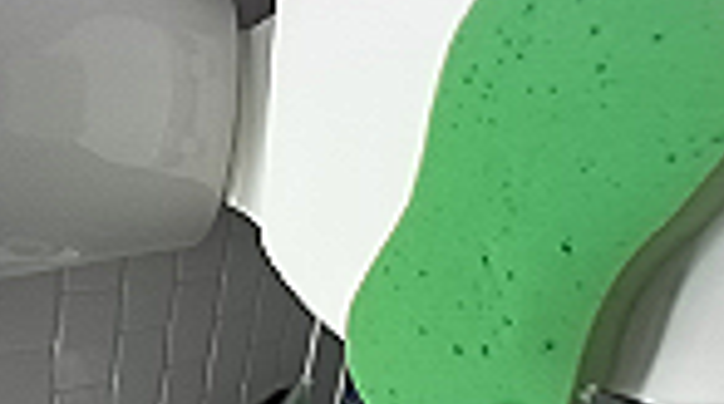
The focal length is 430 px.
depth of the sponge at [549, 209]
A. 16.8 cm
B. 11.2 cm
A. 16.8 cm
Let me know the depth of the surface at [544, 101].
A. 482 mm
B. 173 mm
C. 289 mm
B. 173 mm
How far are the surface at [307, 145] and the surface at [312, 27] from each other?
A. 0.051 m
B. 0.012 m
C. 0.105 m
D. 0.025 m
C. 0.105 m
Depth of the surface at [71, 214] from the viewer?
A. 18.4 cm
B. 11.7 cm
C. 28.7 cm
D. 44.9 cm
D. 44.9 cm
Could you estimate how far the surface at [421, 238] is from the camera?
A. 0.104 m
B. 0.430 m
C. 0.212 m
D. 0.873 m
C. 0.212 m
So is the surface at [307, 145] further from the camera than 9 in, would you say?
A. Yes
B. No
A. Yes
